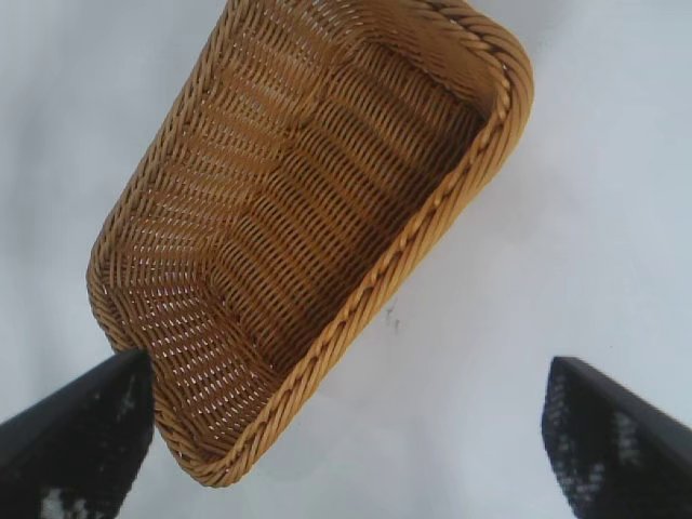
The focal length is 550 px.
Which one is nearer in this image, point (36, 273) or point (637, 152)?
point (637, 152)

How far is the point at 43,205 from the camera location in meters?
0.529

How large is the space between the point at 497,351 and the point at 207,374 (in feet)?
0.580

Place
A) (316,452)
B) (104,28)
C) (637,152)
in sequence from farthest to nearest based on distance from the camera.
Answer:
1. (104,28)
2. (316,452)
3. (637,152)

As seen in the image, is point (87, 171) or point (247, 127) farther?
point (87, 171)

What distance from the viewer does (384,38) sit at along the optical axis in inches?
12.84

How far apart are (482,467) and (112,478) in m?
0.239

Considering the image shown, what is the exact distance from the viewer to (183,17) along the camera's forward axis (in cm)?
43.9

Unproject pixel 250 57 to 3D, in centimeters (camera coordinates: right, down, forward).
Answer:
(-5.6, -11.2, 32.2)

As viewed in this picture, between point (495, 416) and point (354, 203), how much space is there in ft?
0.483

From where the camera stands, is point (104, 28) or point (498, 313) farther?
point (104, 28)

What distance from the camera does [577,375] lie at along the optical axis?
0.351 feet

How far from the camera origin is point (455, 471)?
0.305 meters

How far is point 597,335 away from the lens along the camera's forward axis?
0.273 meters

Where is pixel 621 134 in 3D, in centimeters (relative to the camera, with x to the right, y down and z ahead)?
(13.5, -5.7, 27.4)

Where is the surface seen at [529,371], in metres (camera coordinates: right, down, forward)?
(0.095, 0.063, 0.288)

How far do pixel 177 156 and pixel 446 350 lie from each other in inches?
7.63

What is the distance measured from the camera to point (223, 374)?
0.350m

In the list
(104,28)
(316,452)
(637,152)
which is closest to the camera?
(637,152)

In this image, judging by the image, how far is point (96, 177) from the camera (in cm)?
48.8

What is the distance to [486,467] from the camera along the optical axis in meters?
0.297

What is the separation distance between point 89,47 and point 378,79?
1.021 ft

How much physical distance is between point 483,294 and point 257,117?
17.7cm
